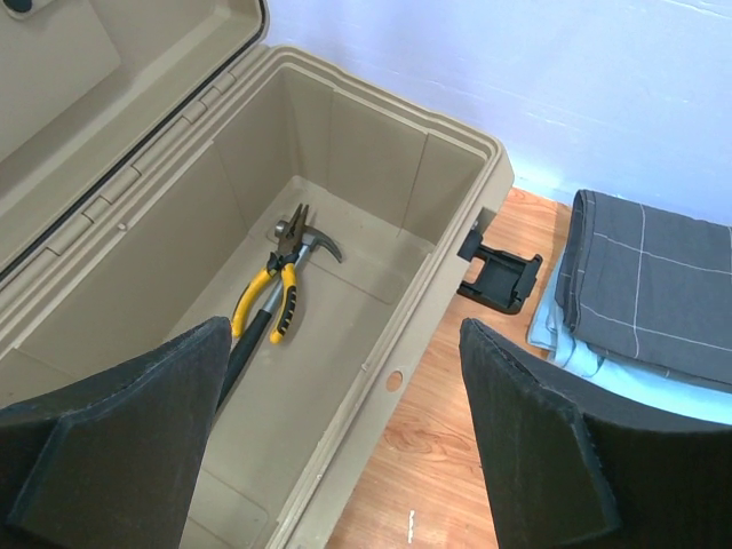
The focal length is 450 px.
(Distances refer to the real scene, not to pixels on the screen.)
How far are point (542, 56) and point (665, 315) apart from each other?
0.291m

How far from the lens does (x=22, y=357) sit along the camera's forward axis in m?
0.288

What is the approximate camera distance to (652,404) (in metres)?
0.434

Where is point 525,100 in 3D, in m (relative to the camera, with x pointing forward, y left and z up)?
(0.492, -0.181, 0.191)

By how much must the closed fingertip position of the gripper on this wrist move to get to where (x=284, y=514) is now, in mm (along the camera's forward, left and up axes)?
(97, 37, -116)

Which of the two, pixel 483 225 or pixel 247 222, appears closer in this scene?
pixel 483 225

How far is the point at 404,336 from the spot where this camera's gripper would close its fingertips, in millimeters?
149

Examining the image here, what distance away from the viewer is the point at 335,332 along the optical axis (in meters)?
0.464

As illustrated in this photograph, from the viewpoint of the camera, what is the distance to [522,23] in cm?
42.4

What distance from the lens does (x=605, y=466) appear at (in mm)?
61

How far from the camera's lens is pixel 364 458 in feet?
0.848

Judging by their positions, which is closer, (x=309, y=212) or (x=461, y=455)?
(x=461, y=455)

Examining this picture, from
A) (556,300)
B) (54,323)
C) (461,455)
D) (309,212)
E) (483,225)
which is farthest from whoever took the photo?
(309,212)

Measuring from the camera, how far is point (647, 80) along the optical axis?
1.403ft

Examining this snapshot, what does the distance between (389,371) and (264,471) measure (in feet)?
0.655

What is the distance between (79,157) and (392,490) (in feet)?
1.226

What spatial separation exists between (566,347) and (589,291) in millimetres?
62

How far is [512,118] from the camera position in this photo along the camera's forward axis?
51.8 cm

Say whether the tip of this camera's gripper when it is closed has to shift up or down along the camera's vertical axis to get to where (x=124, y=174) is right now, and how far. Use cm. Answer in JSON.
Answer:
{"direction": "up", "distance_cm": 9.0}

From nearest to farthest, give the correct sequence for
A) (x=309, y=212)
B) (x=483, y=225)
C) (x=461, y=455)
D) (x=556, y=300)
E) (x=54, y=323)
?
(x=54, y=323) < (x=483, y=225) < (x=461, y=455) < (x=556, y=300) < (x=309, y=212)

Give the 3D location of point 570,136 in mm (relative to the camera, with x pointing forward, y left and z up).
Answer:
(511, -240, 156)

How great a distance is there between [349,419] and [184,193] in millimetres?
224

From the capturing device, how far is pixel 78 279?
30.0cm

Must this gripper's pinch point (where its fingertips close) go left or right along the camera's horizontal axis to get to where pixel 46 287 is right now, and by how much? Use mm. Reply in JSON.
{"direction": "left", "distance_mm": 200}

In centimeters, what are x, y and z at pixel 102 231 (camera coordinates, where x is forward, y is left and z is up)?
(30.9, 18.2, 2.8)

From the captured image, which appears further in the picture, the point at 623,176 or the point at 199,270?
the point at 623,176

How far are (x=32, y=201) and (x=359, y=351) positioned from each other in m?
0.301
